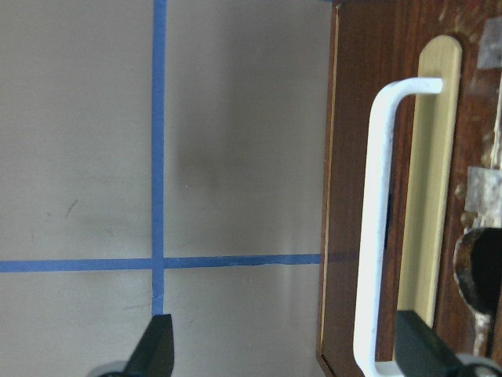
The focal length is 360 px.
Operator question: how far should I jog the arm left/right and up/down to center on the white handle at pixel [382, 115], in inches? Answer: right: 2.0 inches, up: 3.6 inches
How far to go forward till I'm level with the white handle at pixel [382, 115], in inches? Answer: 1.2 inches
